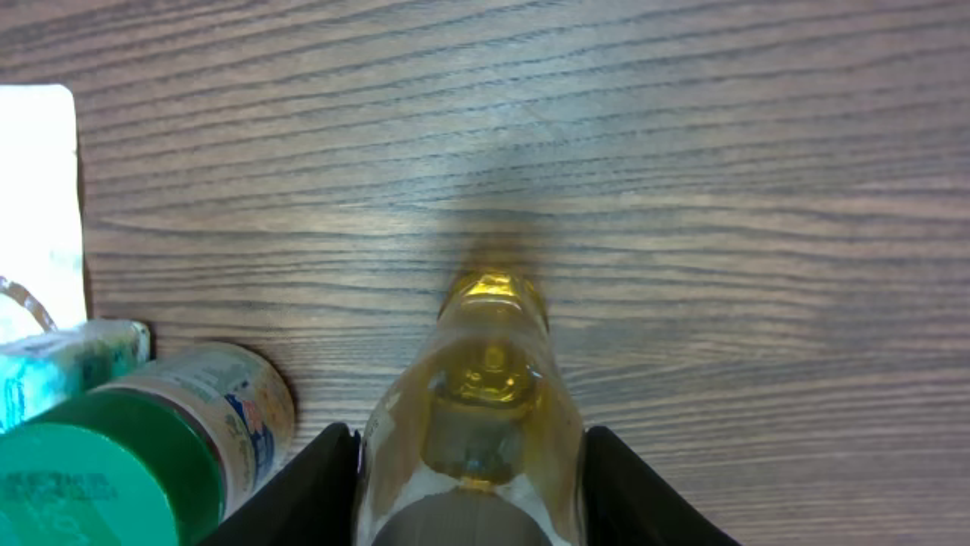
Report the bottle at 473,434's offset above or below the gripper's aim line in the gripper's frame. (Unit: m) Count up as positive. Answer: +0.009
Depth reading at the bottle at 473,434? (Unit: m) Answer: 0.087
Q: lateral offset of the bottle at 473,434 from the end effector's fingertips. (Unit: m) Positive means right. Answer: -0.001
